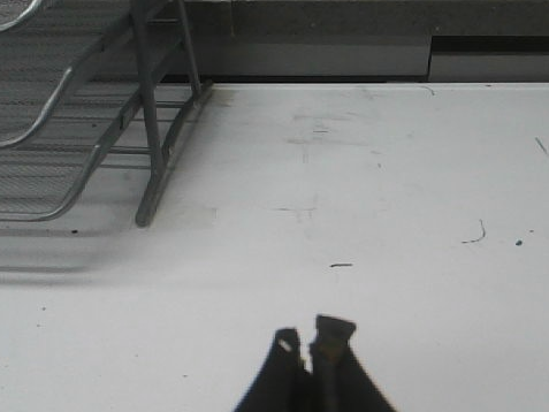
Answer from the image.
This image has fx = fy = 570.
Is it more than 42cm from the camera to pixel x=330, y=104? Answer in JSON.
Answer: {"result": true}
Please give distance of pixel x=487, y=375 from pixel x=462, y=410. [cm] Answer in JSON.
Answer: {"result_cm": 2.9}
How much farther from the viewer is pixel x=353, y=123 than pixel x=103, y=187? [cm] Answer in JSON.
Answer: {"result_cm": 9.3}
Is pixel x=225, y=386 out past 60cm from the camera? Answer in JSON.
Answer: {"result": false}
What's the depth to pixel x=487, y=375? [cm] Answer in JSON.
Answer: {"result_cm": 30.2}
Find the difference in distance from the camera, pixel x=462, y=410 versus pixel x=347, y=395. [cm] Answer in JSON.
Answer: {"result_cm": 20.0}
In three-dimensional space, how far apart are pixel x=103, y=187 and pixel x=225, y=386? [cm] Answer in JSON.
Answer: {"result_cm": 24.5}
